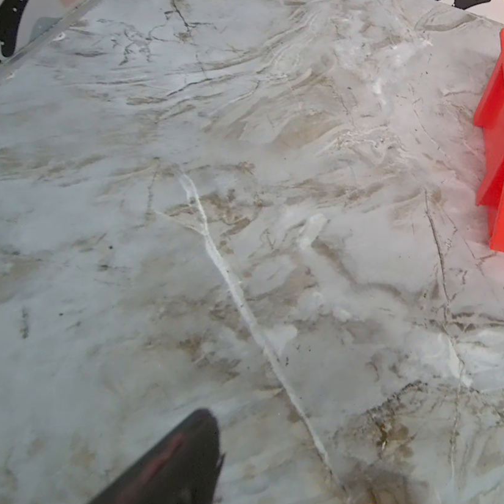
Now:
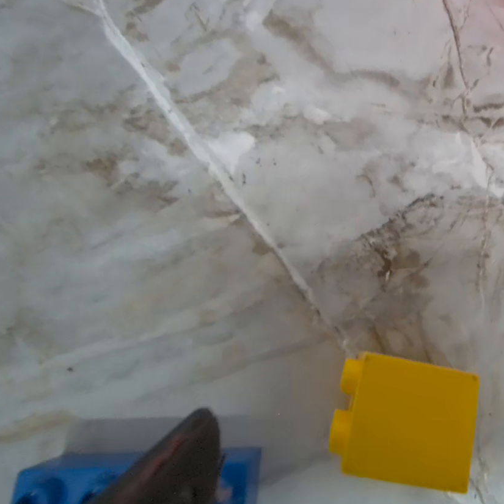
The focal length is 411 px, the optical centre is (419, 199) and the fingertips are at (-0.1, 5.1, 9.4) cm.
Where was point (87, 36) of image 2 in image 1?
[193, 249]
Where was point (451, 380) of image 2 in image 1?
out of view
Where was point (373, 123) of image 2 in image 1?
[380, 323]
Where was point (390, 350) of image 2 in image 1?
out of view
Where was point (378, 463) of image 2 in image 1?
out of view
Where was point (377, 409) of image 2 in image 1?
out of view
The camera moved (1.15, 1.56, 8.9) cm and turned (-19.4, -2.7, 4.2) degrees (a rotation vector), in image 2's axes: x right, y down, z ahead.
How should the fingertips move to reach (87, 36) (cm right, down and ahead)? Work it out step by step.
Match in image 1: (193, 249)
Lens distortion: small
Without the rotation = (193, 249) rotated by (19.4, 2.7, -4.2) degrees = (215, 125)
Parallax in x = 215 − 87 = 128 px
Pixels from centre = 215 − 419 = -204 px
Depth = (focal length × move right − pixels from centre × move ahead) / parallax = (411 × 1.15 − (-204) × 8.9) / 128 = (472.65 − (-1815.6)) / 128 = 2288.25 / 128 = 17.9 cm
Right of the camera ≈ -14.5 cm
Down from the camera ≈ -6.7 cm
From the fingertips = (right, down, depth) − fingertips = (-14.5, -6.7, 17.9) − (-0.1, 5.1, 9.4) = (-14.4, -11.8, 8.5) cm
If I closed now, would that point be between the fingertips? no
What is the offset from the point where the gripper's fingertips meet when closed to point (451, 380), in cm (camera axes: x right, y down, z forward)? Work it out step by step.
Match in image 1: out of view, so can't triangulate
Depth by eye ≈ 13.1 cm
Right of the camera ≈ 1.0 cm
Down from the camera ≈ 5.4 cm
From the fingertips = (right, down, depth) − fingertips = (1.0, 5.4, 13.1) − (-0.1, 5.1, 9.4) = (1.1, 0.3, 3.7) cm
If I closed now, would that point be between the fingertips? no
